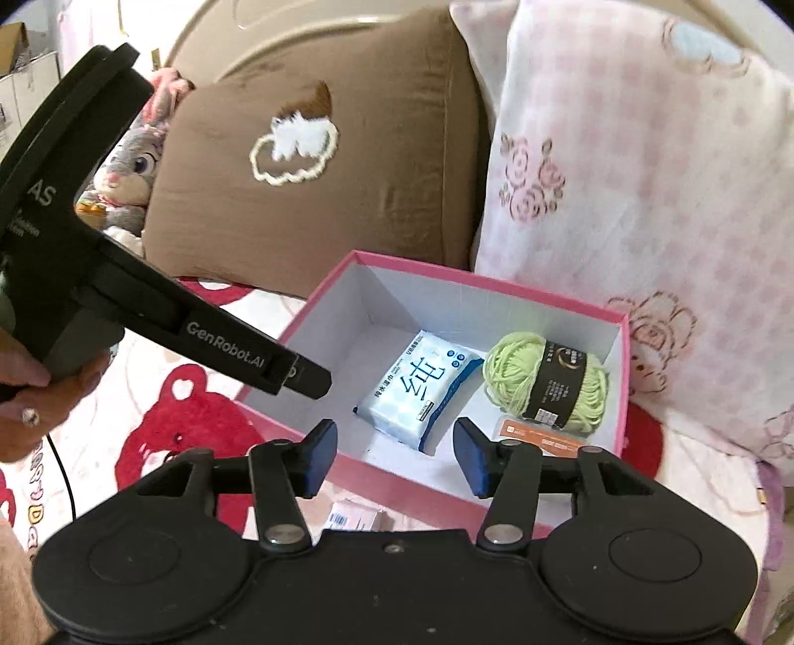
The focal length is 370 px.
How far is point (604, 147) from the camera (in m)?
0.22
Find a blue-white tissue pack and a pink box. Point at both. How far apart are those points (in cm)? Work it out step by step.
Blue-white tissue pack: pixel (422, 385), depth ≈ 36.3 cm
Pink box: pixel (496, 286), depth ≈ 33.2 cm
Offset in the image plane ≈ 11.6 cm
Depth offset = 36.3 − 33.2 = 3.1 cm
Straight-line distance = √(offset in the image plane² + depth offset²) = √(11.6² + 3.1²) = 12.0 cm
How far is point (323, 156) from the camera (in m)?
0.35
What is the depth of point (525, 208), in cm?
29.2
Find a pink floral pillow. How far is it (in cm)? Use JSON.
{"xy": [645, 199], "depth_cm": 22.7}
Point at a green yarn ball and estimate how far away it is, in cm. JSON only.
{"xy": [516, 370], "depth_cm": 31.2}
